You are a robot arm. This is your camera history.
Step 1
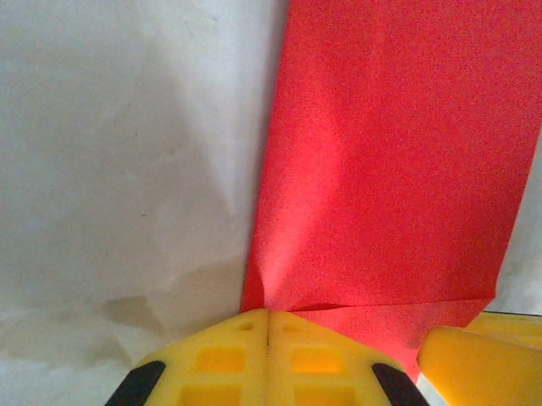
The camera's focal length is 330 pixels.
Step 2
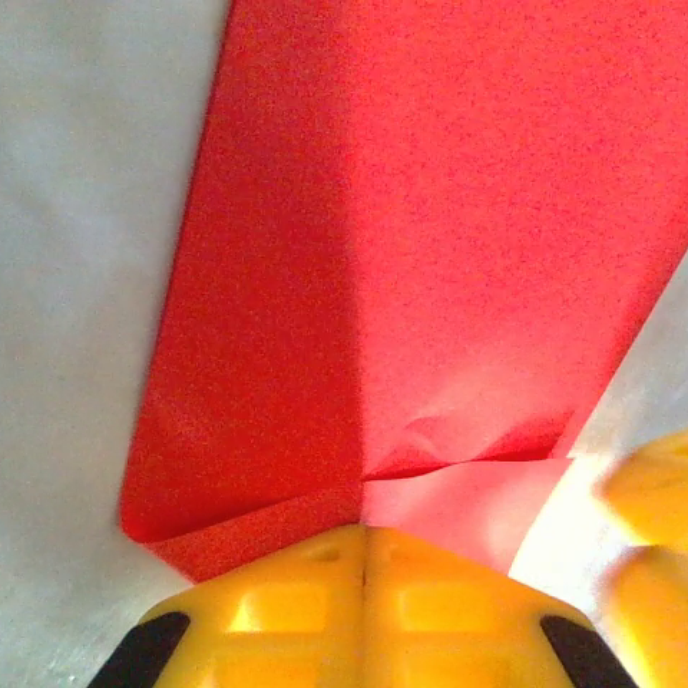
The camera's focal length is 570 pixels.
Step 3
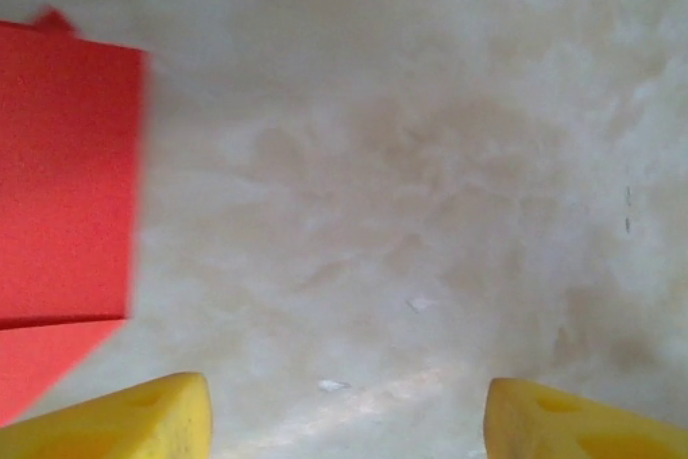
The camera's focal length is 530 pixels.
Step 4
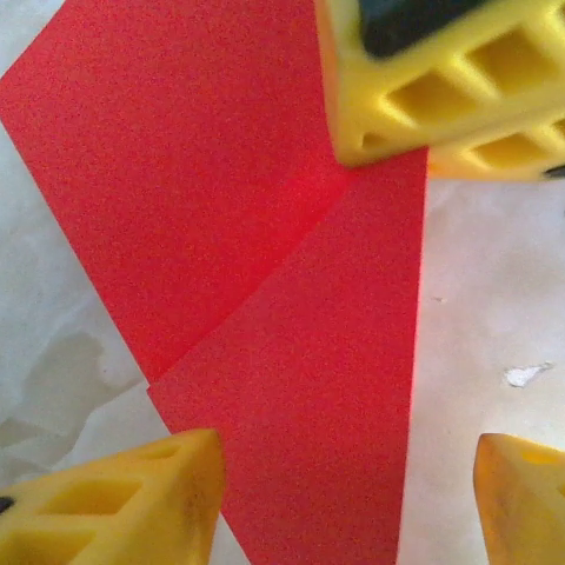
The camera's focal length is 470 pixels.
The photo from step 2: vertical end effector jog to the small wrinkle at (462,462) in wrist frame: 0.8 cm up.
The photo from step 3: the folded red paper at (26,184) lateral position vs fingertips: 11.5 cm to the left.
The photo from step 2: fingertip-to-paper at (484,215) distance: 5.7 cm.
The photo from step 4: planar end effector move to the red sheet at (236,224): 3.2 cm to the left and 3.1 cm up.
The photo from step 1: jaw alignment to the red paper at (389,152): 3.5 cm to the right and 4.4 cm up.
